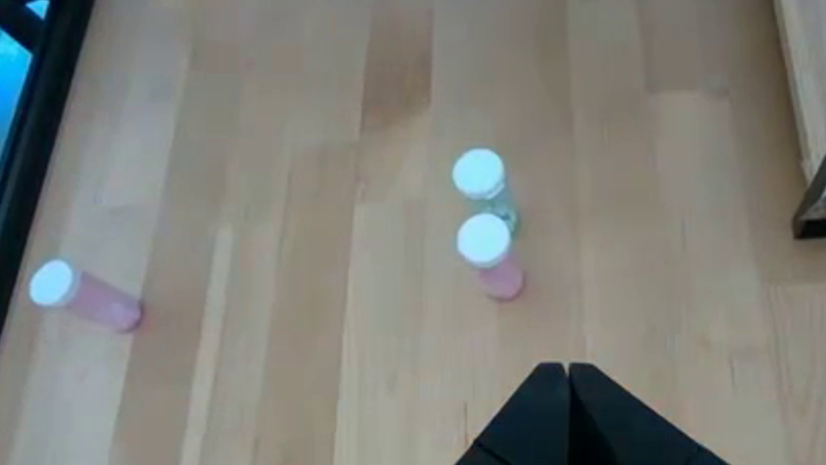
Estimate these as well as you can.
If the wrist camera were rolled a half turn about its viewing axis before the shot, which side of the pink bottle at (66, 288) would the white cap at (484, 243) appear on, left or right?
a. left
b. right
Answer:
a. left
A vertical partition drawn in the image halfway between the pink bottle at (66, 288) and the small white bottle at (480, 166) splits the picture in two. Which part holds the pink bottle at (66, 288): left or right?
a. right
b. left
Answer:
b. left
